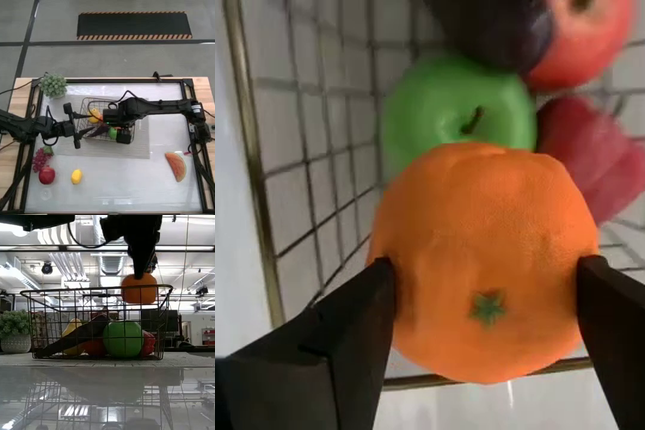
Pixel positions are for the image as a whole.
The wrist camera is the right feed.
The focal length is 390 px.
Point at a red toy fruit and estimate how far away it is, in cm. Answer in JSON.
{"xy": [592, 155], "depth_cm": 19.3}
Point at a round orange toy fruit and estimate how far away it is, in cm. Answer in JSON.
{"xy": [484, 277], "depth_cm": 9.7}
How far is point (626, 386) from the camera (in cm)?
7.9
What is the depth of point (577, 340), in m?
0.106
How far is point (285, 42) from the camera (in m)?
0.227
